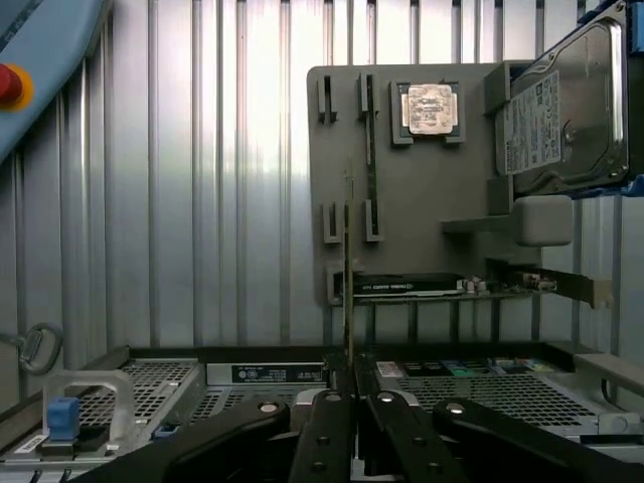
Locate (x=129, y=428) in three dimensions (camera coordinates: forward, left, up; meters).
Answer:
(0.219, 0.107, -0.101)

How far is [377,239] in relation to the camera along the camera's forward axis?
0.336 meters

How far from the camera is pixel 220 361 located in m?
0.345

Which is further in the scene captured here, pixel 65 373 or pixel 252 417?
pixel 65 373

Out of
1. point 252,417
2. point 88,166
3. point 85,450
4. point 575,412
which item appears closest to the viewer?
point 252,417

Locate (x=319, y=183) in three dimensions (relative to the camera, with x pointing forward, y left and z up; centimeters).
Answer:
(35.6, 0.1, 5.6)

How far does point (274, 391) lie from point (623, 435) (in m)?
0.240

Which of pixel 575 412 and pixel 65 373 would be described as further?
pixel 575 412

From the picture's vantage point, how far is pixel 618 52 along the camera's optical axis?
0.717 ft

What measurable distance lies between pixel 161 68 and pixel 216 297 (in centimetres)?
21.3

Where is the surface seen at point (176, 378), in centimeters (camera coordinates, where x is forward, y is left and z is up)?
(30.7, 11.2, -10.3)

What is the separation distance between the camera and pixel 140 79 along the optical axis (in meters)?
0.354

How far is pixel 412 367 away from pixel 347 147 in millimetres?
200

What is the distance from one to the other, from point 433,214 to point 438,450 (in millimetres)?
299

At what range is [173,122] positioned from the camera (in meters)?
0.356

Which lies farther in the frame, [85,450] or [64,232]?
[64,232]

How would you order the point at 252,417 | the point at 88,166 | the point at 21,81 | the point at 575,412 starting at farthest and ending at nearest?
the point at 88,166, the point at 21,81, the point at 575,412, the point at 252,417

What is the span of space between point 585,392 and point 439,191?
19.9 centimetres

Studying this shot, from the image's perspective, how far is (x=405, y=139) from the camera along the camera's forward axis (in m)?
0.346

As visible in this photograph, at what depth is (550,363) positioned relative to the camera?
1.129 ft

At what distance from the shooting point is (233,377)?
34.5cm

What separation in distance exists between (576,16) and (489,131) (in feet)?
0.469

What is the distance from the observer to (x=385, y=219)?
357 millimetres
